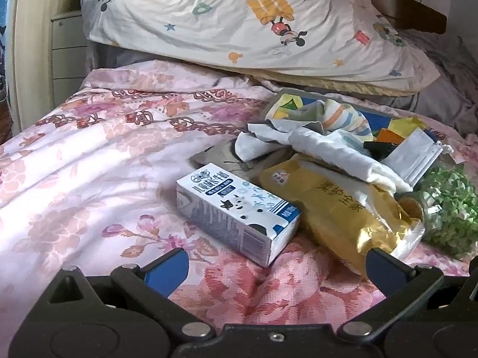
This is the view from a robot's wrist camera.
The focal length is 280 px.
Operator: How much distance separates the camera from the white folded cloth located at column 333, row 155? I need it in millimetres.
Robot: About 259 mm.
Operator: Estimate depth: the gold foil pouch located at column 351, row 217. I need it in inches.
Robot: About 8.9 in.
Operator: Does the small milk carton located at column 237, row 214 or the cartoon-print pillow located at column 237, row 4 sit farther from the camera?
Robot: The cartoon-print pillow.
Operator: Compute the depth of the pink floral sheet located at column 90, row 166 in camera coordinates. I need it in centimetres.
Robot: About 26.7 cm.
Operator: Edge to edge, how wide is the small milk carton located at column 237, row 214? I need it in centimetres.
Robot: About 6.4 cm.
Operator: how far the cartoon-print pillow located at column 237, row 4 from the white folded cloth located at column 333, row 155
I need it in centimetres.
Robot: About 56.4 cm.
